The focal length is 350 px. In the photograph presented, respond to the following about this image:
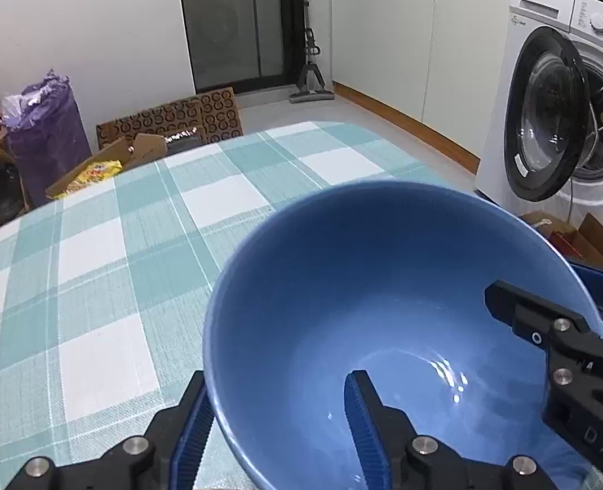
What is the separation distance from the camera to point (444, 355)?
0.582 ft

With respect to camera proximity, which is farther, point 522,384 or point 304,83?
point 304,83

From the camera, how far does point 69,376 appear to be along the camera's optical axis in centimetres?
19.9

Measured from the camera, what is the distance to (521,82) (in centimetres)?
80.6

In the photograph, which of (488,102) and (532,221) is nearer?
(532,221)

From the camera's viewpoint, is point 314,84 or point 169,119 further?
point 314,84

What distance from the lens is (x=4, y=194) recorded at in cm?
75.6

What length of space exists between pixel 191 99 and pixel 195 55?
74.1cm

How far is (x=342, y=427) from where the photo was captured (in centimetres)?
15.4

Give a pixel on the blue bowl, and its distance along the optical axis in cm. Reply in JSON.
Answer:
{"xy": [395, 320], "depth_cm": 18.8}

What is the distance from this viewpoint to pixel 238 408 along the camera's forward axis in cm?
10.6

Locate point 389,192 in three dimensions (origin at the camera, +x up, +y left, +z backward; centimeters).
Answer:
(2.8, -4.6, -17.5)

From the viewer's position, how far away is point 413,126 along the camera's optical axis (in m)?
1.53

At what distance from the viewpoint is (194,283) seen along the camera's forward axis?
0.884 feet

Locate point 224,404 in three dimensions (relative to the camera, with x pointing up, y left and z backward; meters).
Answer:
(-0.049, 0.024, -0.097)

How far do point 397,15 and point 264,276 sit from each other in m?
1.64

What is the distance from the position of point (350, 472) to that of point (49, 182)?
0.95 m

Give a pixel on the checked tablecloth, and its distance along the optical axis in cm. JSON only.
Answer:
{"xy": [69, 275], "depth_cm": 27.9}

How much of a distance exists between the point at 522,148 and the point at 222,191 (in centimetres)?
90.1
